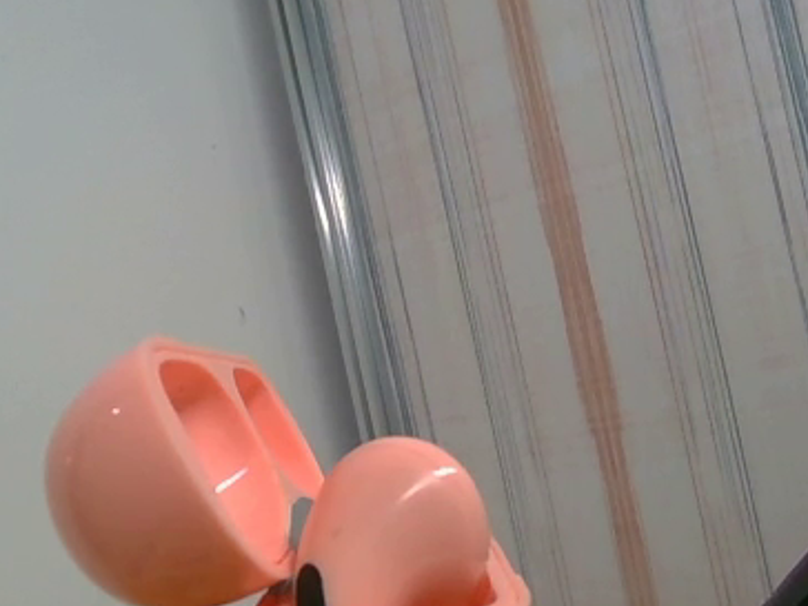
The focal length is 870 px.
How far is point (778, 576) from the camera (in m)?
0.748
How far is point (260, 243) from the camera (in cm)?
95.0
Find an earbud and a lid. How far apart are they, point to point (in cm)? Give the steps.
Earbud: at (396, 538), depth ~ 6.5 cm
Lid: at (178, 462), depth ~ 6.1 cm
Gap across the image ~ 1.6 cm
Depth gap = 6.5 - 6.1 = 0.4 cm
Straight-line distance = sqrt(gap across the image**2 + depth gap**2) = sqrt(1.6**2 + 0.4**2) = 1.6 cm
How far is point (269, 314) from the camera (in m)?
0.941
